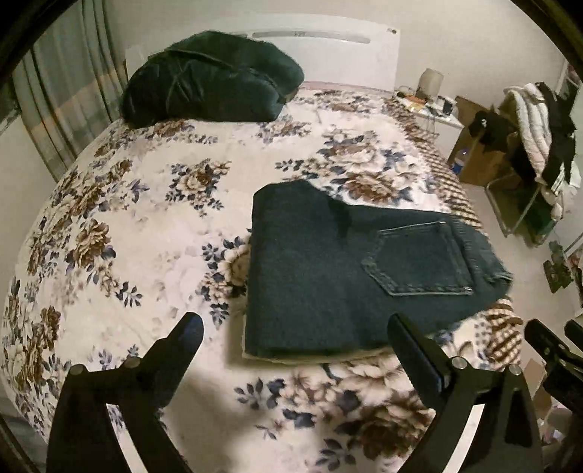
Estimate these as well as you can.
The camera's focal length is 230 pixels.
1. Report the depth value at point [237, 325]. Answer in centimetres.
Approx. 39.1 centimetres
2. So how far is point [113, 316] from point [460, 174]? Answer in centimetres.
Approx. 209.0 centimetres
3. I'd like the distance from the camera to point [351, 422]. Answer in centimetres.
Approx. 28.6 centimetres
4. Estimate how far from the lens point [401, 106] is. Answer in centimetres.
Approx. 107.3 centimetres
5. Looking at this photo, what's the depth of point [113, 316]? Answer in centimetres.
Approx. 37.8 centimetres
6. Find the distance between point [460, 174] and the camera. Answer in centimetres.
Approx. 138.7 centimetres
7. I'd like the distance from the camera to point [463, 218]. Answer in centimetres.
Approx. 55.4 centimetres
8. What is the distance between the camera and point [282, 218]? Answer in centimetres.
Approx. 28.5 centimetres
